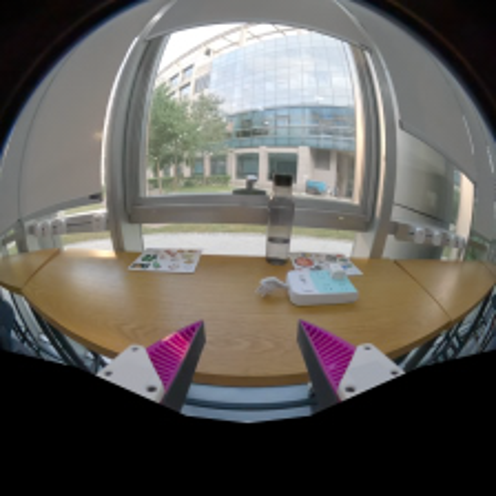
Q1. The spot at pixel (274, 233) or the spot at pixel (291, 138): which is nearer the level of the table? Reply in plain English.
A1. Of the spot at pixel (274, 233) and the spot at pixel (291, 138), the spot at pixel (274, 233) is lower.

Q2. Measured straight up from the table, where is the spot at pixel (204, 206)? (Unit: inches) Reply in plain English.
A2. Relative to the table, the height of the spot at pixel (204, 206) is 5.5 inches.

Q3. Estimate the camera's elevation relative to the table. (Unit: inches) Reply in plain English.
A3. The camera is 10.0 inches above the table.

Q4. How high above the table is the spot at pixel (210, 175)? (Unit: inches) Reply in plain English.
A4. The spot at pixel (210, 175) is 9.4 inches above the table.

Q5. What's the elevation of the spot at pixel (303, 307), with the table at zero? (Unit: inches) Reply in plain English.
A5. The spot at pixel (303, 307) is 0.0 inches above the table.

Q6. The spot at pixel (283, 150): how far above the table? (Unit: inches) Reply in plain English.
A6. Relative to the table, the height of the spot at pixel (283, 150) is 13.2 inches.

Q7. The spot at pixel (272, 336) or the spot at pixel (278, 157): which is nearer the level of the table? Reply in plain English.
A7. Of the spot at pixel (272, 336) and the spot at pixel (278, 157), the spot at pixel (272, 336) is lower.

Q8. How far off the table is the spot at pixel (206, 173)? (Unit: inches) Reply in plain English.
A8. Relative to the table, the height of the spot at pixel (206, 173) is 9.7 inches.

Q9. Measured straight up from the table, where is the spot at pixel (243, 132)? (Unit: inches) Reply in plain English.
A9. The spot at pixel (243, 132) is 15.4 inches above the table.

